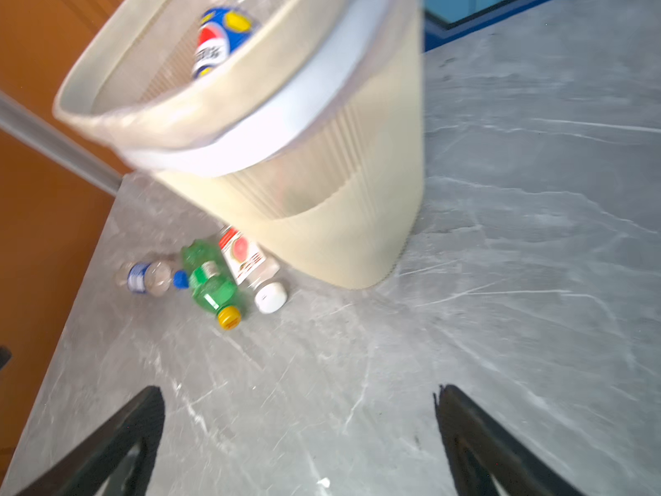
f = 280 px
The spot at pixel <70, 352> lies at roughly 20.7 in from the camera.
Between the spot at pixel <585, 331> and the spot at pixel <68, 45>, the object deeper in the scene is the spot at pixel <68, 45>.
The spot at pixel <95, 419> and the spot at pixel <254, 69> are 23.5 in apart.
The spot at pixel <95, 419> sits 17.1 in from the camera.
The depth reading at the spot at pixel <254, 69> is 4.0 in.
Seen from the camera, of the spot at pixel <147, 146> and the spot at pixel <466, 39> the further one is the spot at pixel <466, 39>.
